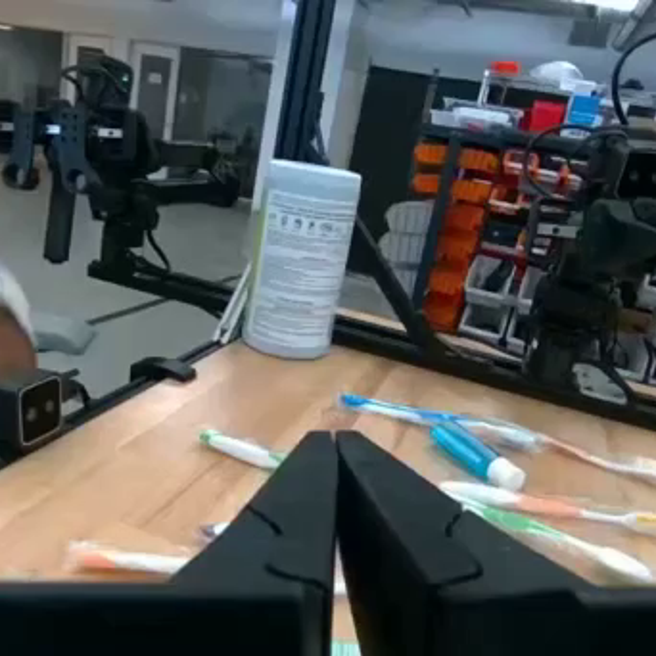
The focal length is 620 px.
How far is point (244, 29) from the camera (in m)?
3.681
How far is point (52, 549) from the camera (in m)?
0.326
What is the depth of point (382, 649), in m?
0.077
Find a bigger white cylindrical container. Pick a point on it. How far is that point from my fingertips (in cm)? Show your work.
Where the fingertips would meet: at (331, 456), depth ≈ 10.9 cm
Bigger white cylindrical container: at (298, 259), depth ≈ 59.1 cm
Forward = object depth - fingertip depth = 59.1 - 10.9 = 48.2 cm
Right of the fingertips ≈ 1.6 cm
Down from the fingertips ≈ -10.4 cm
Distance = sqrt(forward^2 + right^2 + down^2) = sqrt(48.2^2 + 1.6^2 + (-10.4)^2) = 49.3 cm
